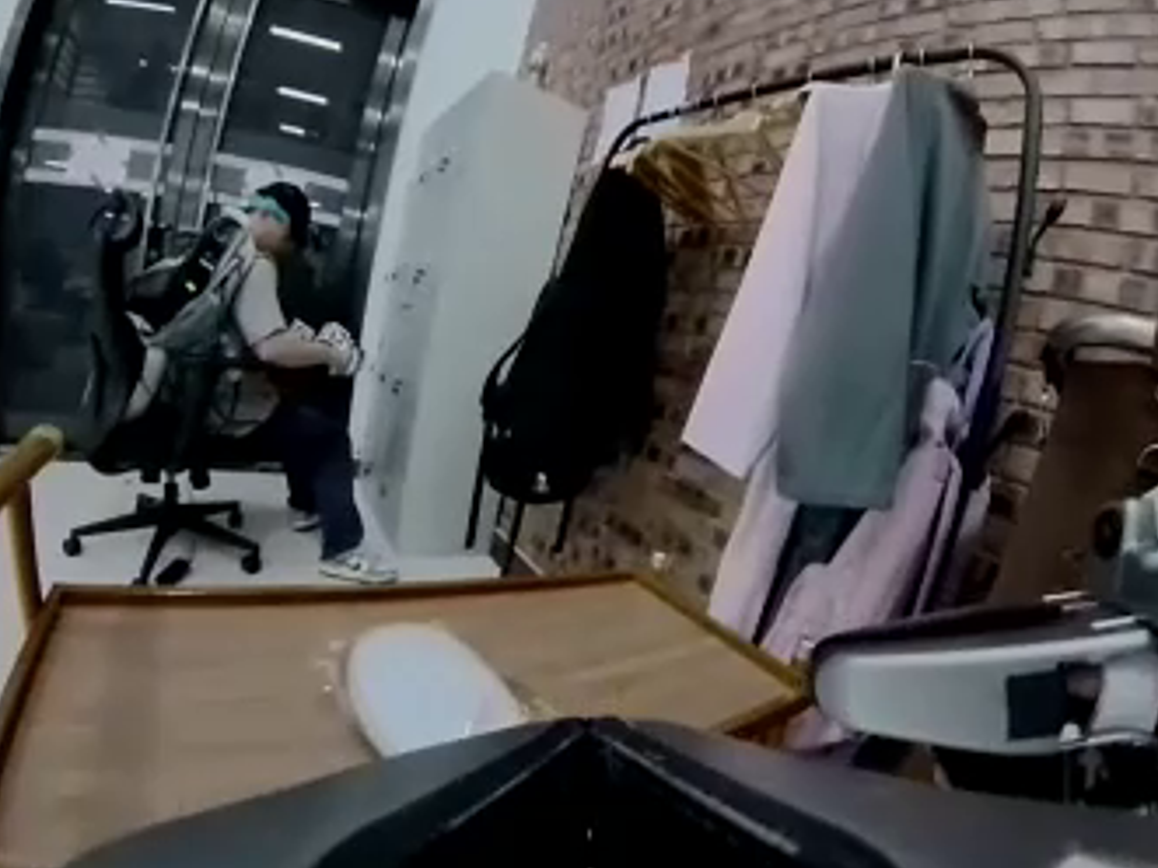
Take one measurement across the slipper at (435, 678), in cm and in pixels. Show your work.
Physical span ~ 10.6 cm
Edges: (344, 703), (487, 665)
Apparent span = sqrt((487 - 344)**2 + (703 - 665)**2) = 148 px
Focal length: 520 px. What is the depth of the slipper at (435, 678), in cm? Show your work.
Distance = focal length * physical span / apparent span = 520 * 10.6 / 148 = 37.2 cm
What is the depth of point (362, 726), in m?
0.322
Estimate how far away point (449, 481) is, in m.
1.975
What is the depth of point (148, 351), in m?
1.203
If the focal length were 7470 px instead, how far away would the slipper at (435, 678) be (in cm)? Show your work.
Distance = focal length * physical span / apparent span = 7470 * 10.6 / 148 = 535.0 cm
